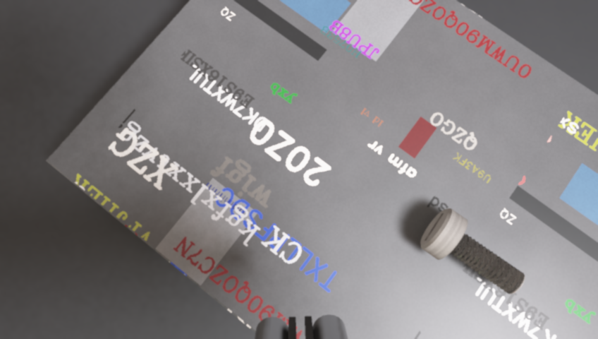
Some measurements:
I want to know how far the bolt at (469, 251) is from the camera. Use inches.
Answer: approximately 6.0 in
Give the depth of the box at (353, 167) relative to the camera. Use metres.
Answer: approximately 0.170 m
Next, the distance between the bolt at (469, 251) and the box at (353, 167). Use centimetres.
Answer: approximately 5.5 cm
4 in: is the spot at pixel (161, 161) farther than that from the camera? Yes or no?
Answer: yes
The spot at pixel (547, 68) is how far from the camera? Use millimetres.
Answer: approximately 179 mm
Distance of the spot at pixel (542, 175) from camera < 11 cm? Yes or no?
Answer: no
